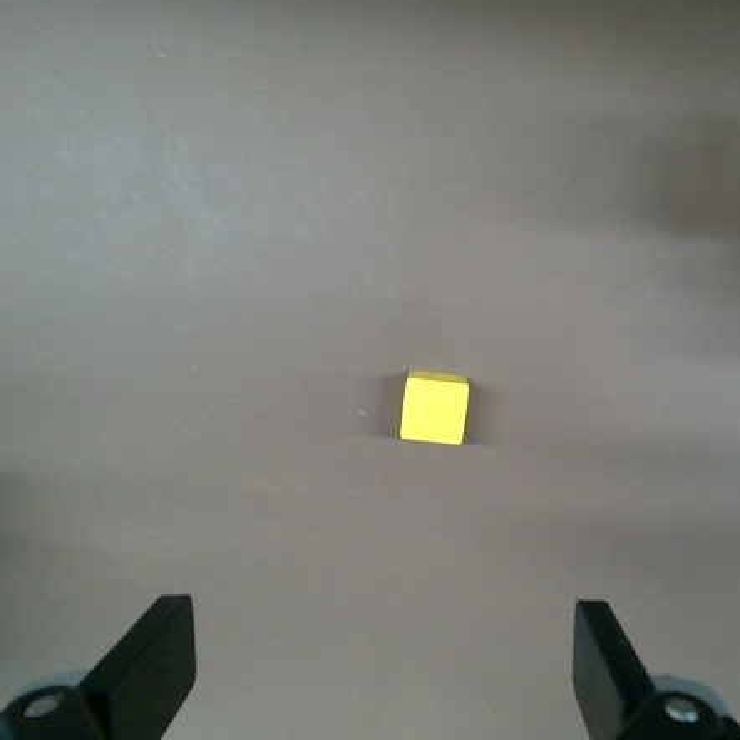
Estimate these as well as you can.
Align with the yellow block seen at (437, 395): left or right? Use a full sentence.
Relative to my fingers, the yellow block seen at (437, 395) is on my right.
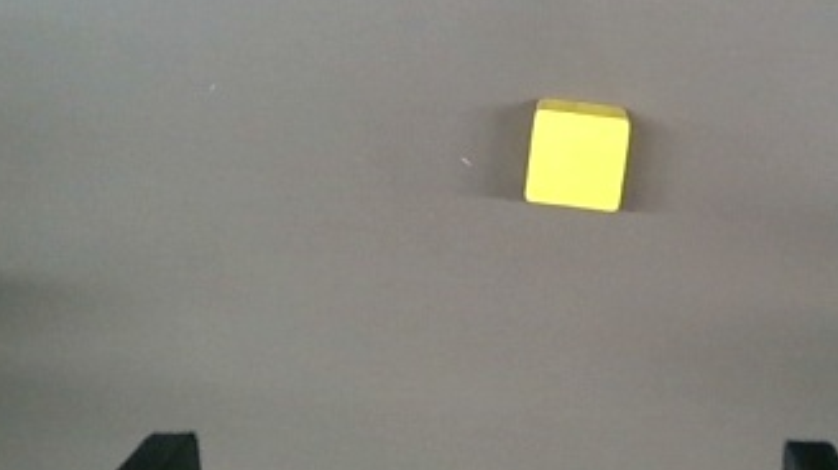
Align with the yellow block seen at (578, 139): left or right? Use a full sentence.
Relative to my fingers, the yellow block seen at (578, 139) is on my right.
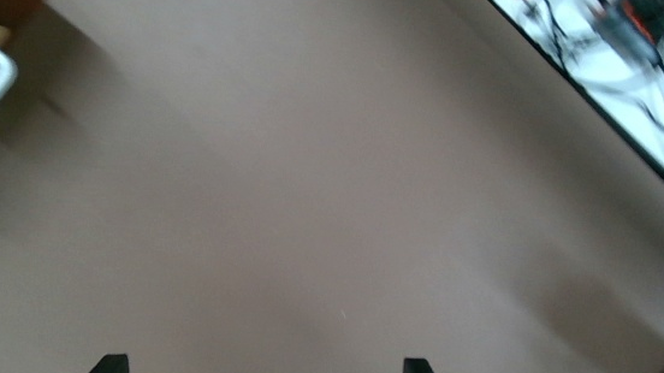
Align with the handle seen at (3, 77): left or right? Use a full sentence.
Relative to my fingers, the handle seen at (3, 77) is on my left.
